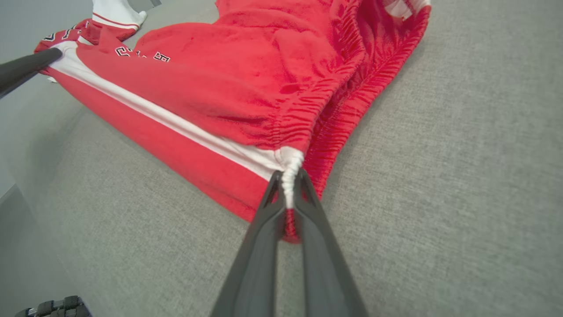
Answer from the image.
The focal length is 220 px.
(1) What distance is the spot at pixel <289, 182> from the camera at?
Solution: 3.5 inches
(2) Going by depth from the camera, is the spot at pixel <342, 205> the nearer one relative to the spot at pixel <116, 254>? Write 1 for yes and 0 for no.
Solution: 1
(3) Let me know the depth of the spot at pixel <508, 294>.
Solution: 3.2 inches
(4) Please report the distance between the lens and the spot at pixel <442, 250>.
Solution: 3.7 inches
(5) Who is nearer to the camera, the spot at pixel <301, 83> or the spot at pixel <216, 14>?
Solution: the spot at pixel <301, 83>
